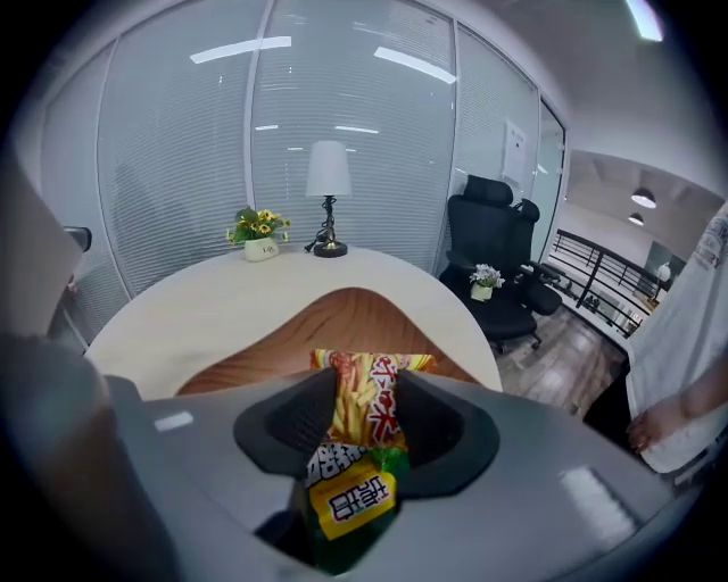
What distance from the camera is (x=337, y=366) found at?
0.102 meters

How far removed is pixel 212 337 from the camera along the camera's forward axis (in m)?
0.236

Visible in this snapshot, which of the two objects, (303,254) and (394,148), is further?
(394,148)

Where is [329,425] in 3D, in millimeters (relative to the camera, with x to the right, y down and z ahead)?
(-23, 82, 84)

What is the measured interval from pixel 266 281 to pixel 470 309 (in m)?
0.946

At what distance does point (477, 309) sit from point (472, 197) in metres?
0.678

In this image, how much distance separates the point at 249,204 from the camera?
66.3cm

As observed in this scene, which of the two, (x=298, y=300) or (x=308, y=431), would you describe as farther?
(x=298, y=300)

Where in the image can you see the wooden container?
(341,324)

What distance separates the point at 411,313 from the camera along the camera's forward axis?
330 millimetres

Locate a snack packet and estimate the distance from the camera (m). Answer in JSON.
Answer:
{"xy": [358, 427], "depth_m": 0.086}

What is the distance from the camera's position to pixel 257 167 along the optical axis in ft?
1.976

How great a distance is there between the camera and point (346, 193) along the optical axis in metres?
0.500

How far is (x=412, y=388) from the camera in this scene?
7.9 cm

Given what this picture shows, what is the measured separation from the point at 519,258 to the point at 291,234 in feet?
5.243

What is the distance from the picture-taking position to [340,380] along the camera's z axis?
0.098 m

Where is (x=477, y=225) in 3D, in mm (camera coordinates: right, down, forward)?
(693, -387, 944)

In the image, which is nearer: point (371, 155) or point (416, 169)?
point (371, 155)

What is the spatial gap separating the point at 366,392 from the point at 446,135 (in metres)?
1.211
